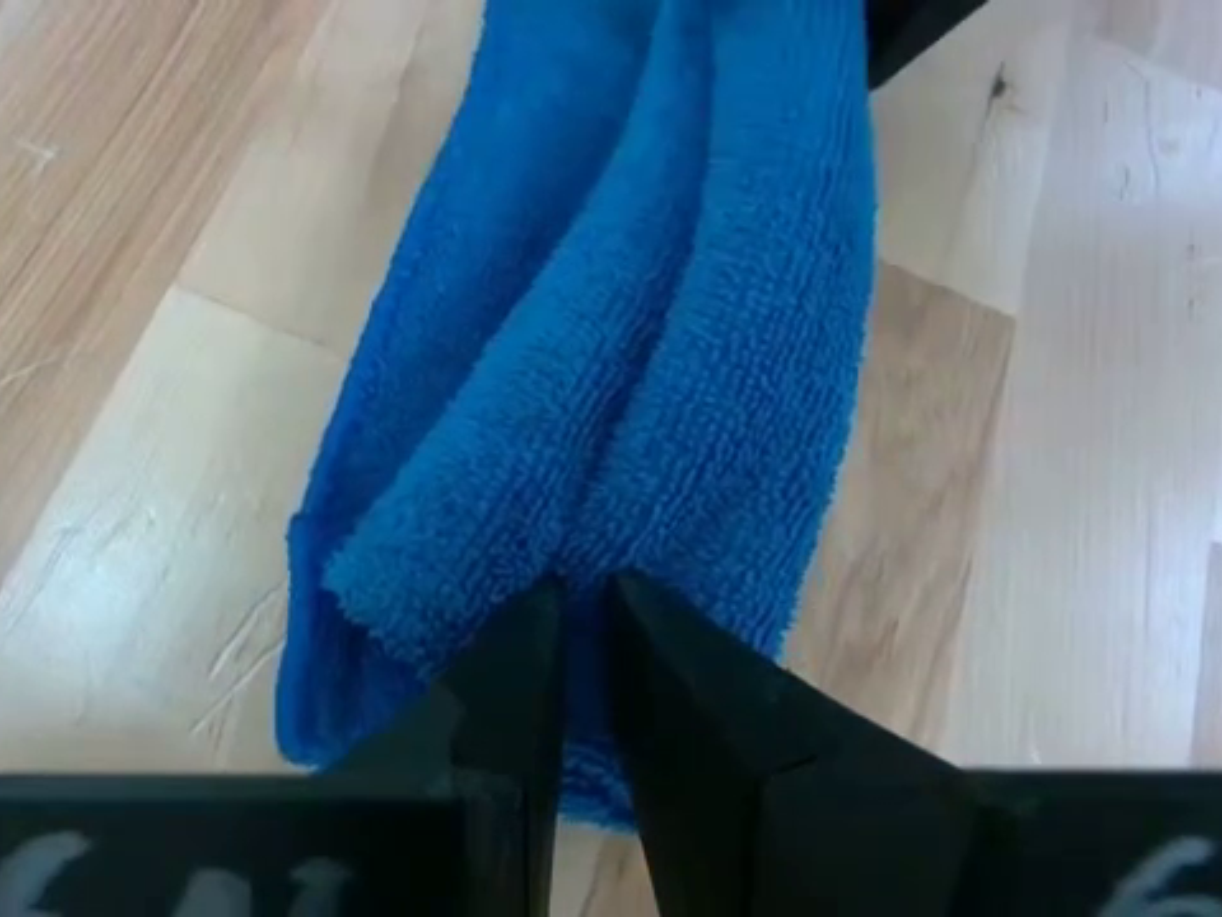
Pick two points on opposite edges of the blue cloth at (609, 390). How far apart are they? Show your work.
Actual size ≈ 6.7 cm
Opposite edges: (373, 315), (837, 463)
Size in the image = √((837 − 373)² + (463 − 315)²) = 487 px
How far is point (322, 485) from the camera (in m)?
0.111
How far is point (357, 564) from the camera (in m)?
0.100
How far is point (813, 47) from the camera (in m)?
0.119
